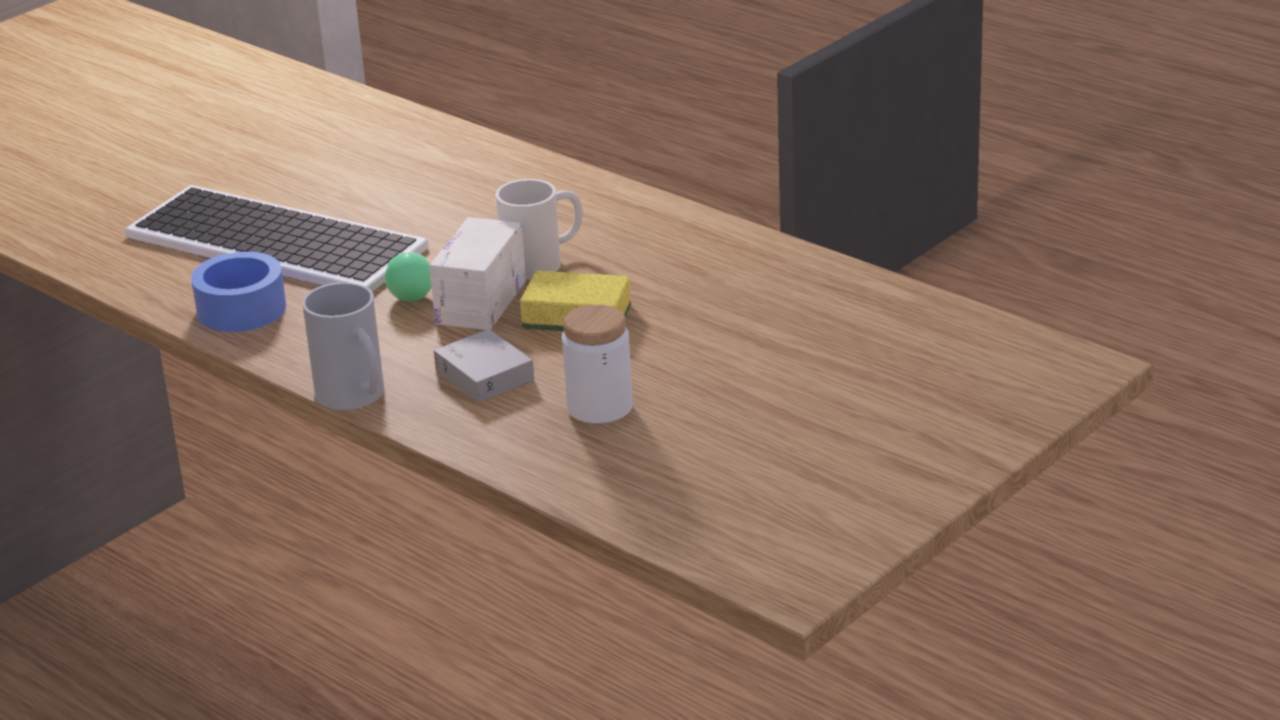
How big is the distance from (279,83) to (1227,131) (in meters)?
2.58

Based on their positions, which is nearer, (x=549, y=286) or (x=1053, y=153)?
(x=549, y=286)

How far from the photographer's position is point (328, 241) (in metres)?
2.86

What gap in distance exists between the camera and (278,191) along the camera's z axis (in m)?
3.02

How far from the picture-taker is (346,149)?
3.11 metres

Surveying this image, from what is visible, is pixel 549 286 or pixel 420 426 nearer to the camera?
pixel 420 426

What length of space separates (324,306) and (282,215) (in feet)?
1.27

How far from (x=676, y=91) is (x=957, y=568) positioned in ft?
6.37

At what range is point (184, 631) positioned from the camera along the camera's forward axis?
3.81 metres

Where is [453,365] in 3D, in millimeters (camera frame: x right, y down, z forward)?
(-201, 6, 2575)

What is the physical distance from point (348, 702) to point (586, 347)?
1348mm

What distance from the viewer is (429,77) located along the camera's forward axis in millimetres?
5625

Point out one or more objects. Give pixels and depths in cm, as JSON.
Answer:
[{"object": "jar", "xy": [597, 364], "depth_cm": 246.3}, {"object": "box", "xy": [484, 365], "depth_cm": 257.1}]

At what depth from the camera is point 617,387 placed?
8.153 feet

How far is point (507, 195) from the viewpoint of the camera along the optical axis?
279.3 cm

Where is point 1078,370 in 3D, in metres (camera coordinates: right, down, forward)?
(0.468, 0.011, 2.555)

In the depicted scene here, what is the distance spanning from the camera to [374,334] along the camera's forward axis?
8.334 ft

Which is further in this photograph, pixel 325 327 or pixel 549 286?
pixel 549 286
